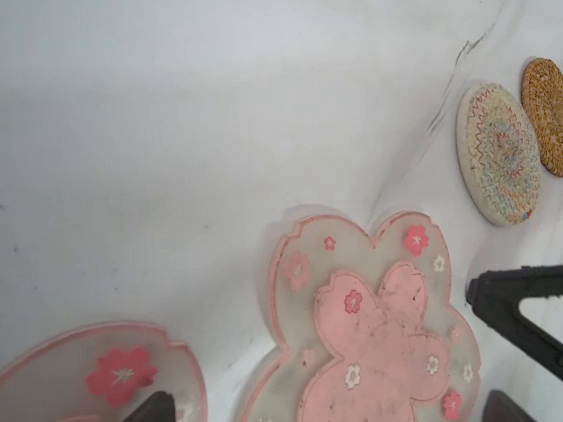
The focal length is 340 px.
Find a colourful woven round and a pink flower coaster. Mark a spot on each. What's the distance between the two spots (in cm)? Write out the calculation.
Colourful woven round: at (493, 128), depth ~ 25.4 cm
Pink flower coaster: at (366, 386), depth ~ 16.4 cm
Difference across the image ~ 17.4 cm
Depth difference = 25.4 - 16.4 = 9.0 cm
Distance = sqrt(difference across the image**2 + depth difference**2) = sqrt(17.4**2 + 9.0**2) = 19.6 cm
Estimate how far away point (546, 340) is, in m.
0.115
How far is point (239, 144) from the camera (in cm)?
14.3
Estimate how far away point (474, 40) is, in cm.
26.4
